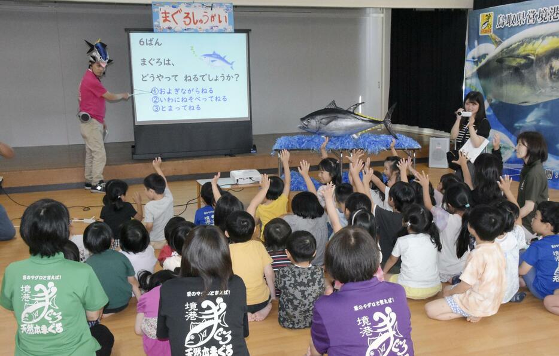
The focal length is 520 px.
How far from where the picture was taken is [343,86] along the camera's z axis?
31.7 feet

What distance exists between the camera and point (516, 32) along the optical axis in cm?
624

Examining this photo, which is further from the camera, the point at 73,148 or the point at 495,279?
the point at 73,148

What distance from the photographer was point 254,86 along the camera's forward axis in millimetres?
9211

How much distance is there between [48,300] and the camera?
1787 mm

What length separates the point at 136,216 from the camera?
4.07 metres

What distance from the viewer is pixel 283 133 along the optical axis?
30.8ft

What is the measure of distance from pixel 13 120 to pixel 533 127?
24.6 ft

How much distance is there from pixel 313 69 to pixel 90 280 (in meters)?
8.08

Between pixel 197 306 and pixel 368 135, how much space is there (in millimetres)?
4000

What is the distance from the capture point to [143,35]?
621 centimetres

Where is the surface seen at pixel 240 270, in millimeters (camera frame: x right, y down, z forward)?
(-203, 487, 2703)

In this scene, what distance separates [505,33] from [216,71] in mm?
3641

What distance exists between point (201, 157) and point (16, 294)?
5.02 metres

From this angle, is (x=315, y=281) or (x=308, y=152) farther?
(x=308, y=152)

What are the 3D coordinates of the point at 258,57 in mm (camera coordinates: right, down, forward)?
(-366, -2134, 9141)

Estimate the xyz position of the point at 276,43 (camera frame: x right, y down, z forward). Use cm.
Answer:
(-6, -240, 920)

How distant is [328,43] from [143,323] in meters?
8.00

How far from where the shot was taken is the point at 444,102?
27.1 ft

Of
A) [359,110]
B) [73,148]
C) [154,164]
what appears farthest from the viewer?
[359,110]

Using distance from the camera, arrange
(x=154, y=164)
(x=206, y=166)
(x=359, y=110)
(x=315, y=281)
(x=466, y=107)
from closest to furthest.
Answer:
(x=315, y=281)
(x=154, y=164)
(x=466, y=107)
(x=206, y=166)
(x=359, y=110)

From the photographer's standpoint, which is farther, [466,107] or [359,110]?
[359,110]

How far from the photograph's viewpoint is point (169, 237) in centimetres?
289
